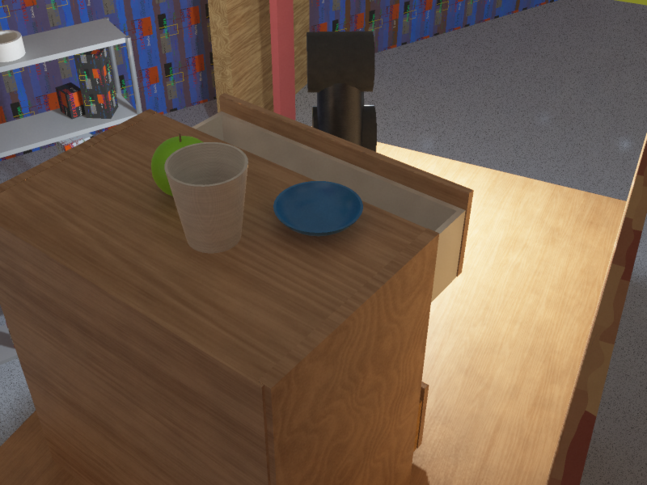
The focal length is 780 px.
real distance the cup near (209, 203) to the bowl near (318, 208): 160 mm
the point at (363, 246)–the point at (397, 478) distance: 420 mm
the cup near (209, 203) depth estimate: 808 mm
